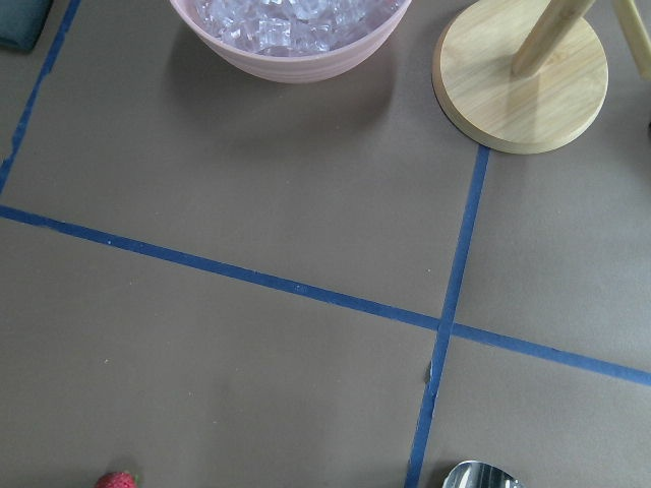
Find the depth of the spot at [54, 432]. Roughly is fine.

15 in.

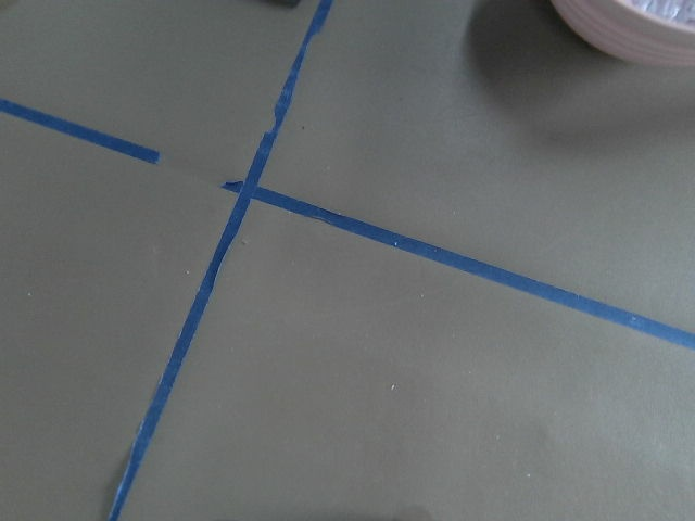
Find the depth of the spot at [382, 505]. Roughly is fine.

13 in.

